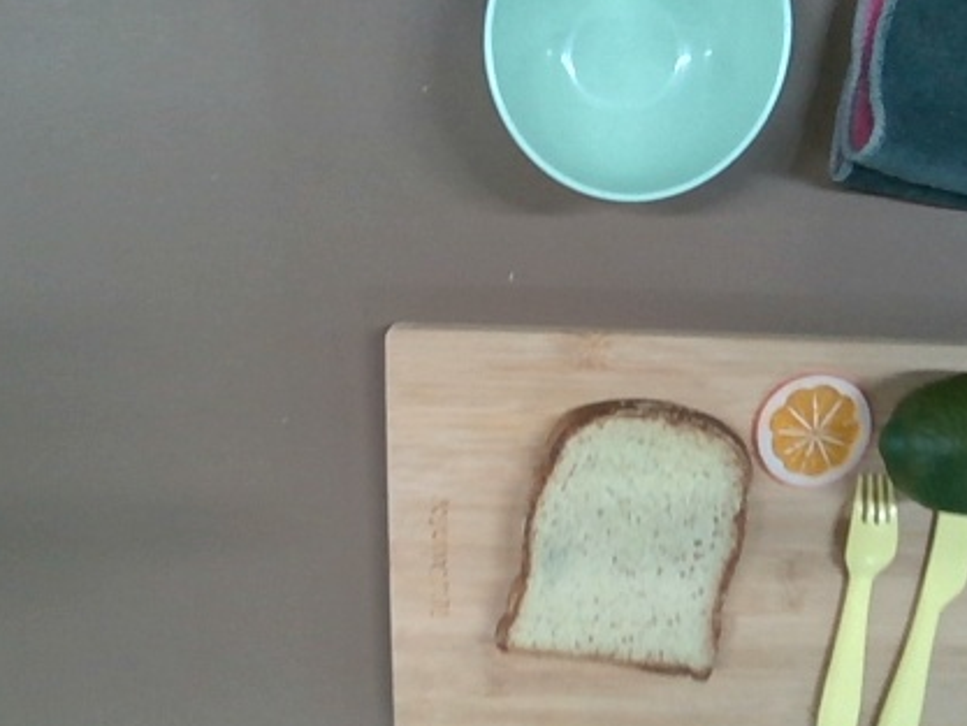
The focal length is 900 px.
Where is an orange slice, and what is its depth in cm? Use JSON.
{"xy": [815, 423], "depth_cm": 44.0}
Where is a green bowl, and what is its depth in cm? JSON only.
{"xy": [638, 22], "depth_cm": 38.1}
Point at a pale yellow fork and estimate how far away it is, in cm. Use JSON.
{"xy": [870, 546], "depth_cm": 45.7}
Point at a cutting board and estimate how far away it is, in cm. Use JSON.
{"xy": [478, 395], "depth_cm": 43.9}
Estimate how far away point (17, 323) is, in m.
0.443
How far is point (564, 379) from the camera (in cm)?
43.7
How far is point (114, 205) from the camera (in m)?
0.423
